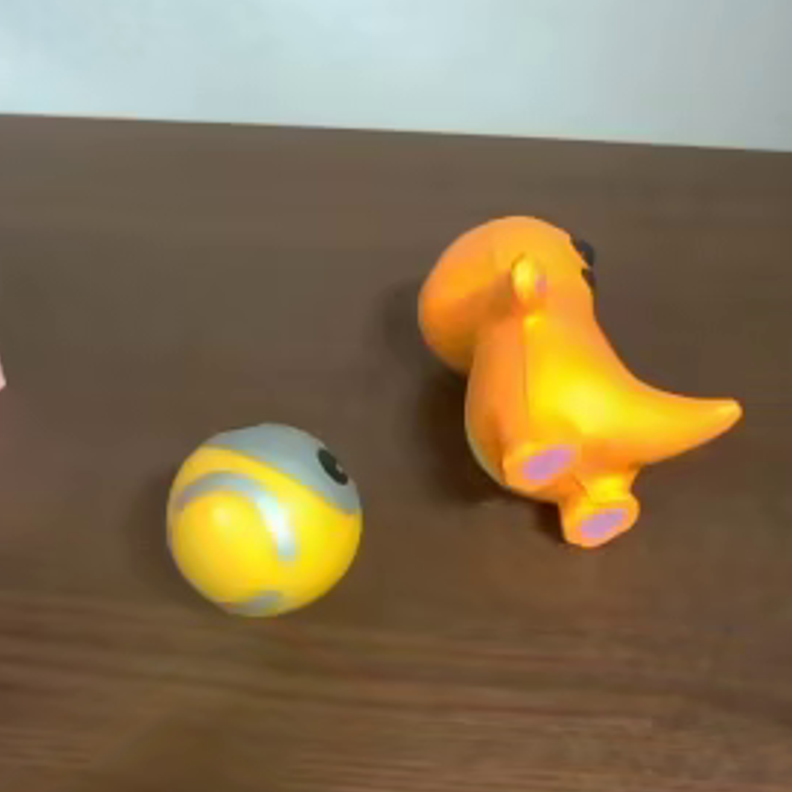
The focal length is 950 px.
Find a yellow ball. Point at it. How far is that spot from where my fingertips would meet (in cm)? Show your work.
Where the fingertips would meet: pixel (360, 747), depth: about 9.5 cm
Yellow ball: pixel (264, 518), depth: about 27.7 cm
Forward = object depth - fingertip depth = 27.7 - 9.5 = 18.2 cm
Right of the fingertips: about -2.8 cm
Down from the fingertips: about 0.0 cm
Straight-line distance = sqrt(forward^2 + right^2 + down^2) = sqrt(18.2^2 + (-2.8)^2 + 0.0^2) = 18.4 cm
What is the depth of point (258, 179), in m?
0.542
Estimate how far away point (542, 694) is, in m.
0.278
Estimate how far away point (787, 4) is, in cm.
54.3
